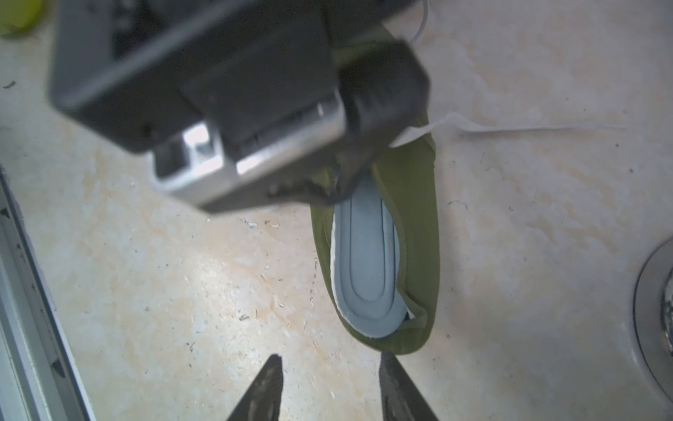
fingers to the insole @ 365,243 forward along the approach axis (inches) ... 3.2
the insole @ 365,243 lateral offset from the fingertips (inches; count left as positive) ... -0.9
